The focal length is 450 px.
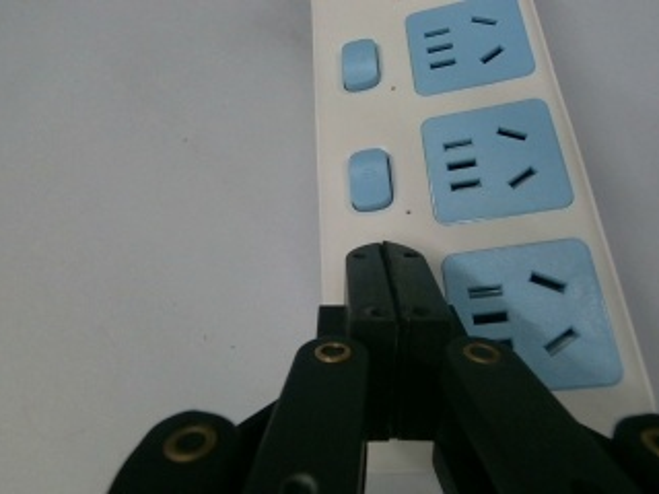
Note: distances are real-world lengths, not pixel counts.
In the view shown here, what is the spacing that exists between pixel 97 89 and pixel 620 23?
0.725ft

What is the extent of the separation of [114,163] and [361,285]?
154mm

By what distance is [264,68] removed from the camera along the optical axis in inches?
7.45

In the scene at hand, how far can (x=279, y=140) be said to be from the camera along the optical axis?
0.569 feet

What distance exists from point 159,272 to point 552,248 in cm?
13.1

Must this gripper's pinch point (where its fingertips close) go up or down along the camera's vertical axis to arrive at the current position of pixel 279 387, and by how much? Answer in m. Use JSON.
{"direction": "down", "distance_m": 0.037}

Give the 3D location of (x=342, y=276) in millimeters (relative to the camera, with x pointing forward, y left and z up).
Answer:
(98, -3, -6)

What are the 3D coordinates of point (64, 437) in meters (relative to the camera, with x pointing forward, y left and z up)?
(0.152, 0.090, -0.065)

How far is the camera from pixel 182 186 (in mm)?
178

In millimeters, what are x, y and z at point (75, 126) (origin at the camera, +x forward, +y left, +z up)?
(208, 118, 56)

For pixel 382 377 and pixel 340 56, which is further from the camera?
pixel 340 56

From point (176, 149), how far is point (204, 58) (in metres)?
0.048

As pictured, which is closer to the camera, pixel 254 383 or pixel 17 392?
pixel 254 383

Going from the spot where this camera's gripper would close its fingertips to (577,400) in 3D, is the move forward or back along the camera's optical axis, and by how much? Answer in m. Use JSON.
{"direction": "back", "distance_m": 0.019}

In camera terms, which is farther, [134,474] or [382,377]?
[382,377]

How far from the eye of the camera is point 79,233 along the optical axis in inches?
7.22

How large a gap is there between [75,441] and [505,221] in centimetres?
15.3

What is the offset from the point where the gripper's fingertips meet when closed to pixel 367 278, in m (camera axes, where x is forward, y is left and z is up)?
(-0.028, 0.003, 0.000)

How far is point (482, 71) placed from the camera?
0.128 m

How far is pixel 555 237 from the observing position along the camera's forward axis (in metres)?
0.106

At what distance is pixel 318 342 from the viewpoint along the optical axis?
7.3cm

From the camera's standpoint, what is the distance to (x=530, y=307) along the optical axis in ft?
0.334

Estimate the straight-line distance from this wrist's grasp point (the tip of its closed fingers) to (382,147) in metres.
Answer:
0.039

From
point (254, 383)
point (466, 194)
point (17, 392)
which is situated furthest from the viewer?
point (17, 392)

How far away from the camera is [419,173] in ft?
0.399

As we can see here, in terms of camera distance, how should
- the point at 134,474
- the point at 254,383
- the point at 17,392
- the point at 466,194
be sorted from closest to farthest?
the point at 134,474, the point at 466,194, the point at 254,383, the point at 17,392
